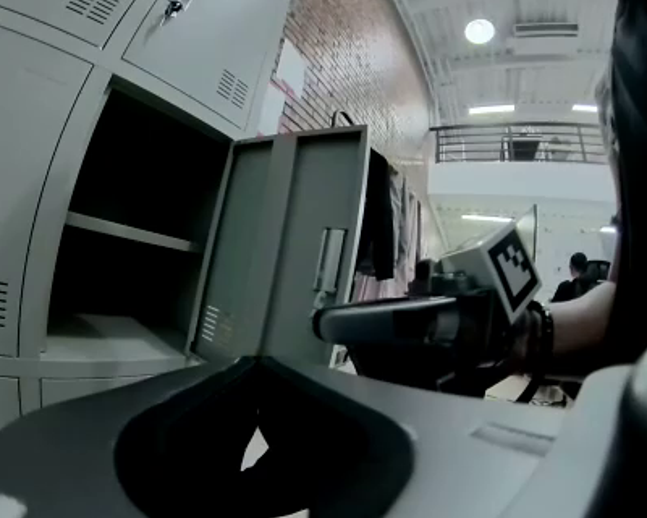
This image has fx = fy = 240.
Out of point x=442, y=379 and point x=306, y=235, which one is the farther away? point x=306, y=235
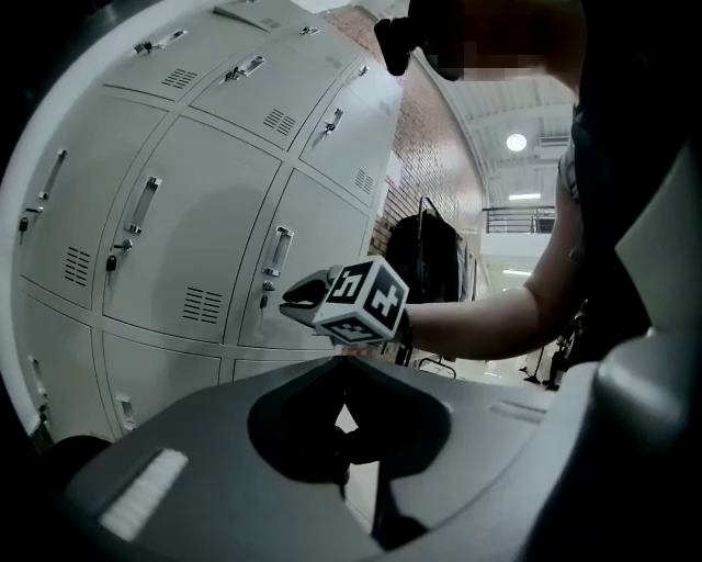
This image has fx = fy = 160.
Out of point x=497, y=273 and point x=290, y=295, which one is the farther away? point x=497, y=273
